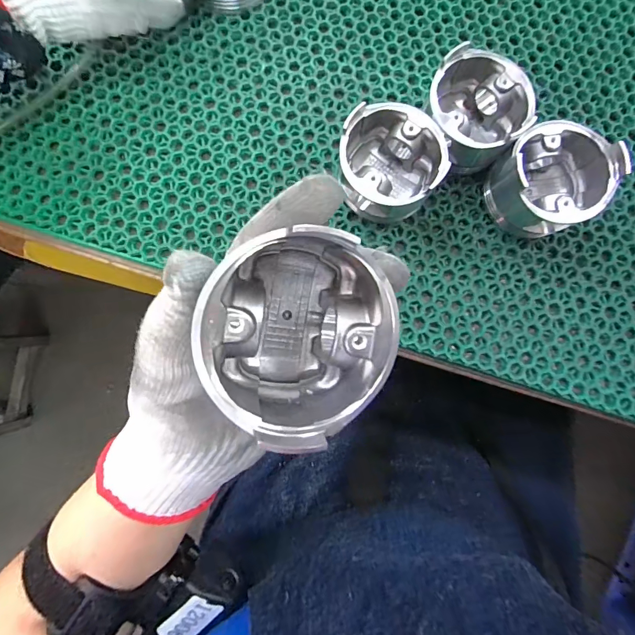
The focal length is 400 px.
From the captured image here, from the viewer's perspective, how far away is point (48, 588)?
22.0 cm

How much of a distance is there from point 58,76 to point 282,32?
179 mm

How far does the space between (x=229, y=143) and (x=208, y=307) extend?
218 millimetres

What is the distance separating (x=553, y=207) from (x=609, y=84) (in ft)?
0.482

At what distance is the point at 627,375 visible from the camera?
28.6 centimetres

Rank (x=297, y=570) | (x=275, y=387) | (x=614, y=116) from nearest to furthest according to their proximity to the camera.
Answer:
(x=275, y=387) < (x=297, y=570) < (x=614, y=116)

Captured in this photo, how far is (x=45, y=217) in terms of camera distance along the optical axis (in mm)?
299

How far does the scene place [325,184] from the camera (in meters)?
0.161

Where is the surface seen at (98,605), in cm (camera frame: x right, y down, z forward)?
(-10.7, 13.9, 22.1)

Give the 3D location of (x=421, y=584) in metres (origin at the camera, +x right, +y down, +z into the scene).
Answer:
(0.053, 0.131, 0.214)

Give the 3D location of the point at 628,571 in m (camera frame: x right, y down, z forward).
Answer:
(0.670, 0.534, 0.883)

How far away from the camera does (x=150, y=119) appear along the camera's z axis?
0.983ft

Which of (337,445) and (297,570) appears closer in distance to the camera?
(297,570)

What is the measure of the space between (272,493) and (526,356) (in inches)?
9.72

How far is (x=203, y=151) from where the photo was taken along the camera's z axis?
0.299 m

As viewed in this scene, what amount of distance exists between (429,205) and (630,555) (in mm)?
1035

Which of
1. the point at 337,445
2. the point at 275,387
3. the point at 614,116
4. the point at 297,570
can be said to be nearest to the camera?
the point at 275,387

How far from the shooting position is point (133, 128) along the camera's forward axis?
300mm

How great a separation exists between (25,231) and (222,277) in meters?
0.260

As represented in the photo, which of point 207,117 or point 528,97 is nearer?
point 528,97

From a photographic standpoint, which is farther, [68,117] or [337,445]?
[337,445]

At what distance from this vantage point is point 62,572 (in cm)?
21.8

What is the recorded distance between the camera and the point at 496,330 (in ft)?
0.954
